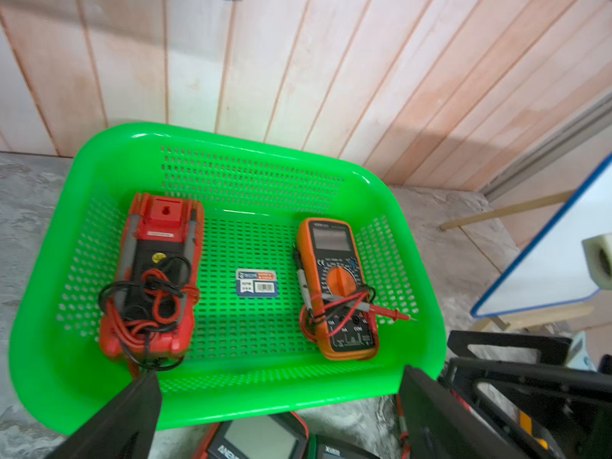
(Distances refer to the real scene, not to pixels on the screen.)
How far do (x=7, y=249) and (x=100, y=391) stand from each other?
198mm

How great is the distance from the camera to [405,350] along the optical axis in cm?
29.2

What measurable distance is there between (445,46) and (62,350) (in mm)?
516

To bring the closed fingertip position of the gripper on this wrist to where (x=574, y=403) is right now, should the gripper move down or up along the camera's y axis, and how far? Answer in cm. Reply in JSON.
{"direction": "down", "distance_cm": 2.4}

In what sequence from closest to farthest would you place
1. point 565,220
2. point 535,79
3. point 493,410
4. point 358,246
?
point 493,410 < point 565,220 < point 358,246 < point 535,79

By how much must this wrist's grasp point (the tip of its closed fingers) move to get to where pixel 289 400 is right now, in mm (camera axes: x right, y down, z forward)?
(-4, 70, 99)

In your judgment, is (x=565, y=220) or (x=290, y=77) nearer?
(x=565, y=220)

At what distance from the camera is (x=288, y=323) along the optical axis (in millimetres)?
320

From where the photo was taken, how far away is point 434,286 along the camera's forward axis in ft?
1.533

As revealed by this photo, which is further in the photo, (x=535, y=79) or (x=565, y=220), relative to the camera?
(x=535, y=79)

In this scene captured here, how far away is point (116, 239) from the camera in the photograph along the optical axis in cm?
25.7

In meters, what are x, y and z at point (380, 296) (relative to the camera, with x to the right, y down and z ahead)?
(0.094, 0.082, 0.346)

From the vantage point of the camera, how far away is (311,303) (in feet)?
1.013

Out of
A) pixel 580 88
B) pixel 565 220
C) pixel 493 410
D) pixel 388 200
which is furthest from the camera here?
pixel 580 88

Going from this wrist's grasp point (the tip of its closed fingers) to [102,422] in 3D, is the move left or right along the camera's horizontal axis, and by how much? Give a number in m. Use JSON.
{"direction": "left", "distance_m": 0.042}

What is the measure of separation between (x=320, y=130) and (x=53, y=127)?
35.7 centimetres

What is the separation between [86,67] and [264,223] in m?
0.262

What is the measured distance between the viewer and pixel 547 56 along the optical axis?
0.433 metres

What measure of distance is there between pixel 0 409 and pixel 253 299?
0.770 ft

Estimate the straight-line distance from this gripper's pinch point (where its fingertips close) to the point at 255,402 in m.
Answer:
0.113

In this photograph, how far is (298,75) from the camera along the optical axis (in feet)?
1.108

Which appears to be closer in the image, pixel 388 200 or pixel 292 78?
pixel 292 78

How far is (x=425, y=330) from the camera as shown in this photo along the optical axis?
291 mm

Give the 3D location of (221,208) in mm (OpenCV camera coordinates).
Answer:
(-122, -28, 356)

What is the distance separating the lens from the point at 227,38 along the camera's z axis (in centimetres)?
27.9

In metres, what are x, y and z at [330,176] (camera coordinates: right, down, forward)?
(0.031, -0.069, 0.368)

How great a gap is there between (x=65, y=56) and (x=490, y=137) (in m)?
0.685
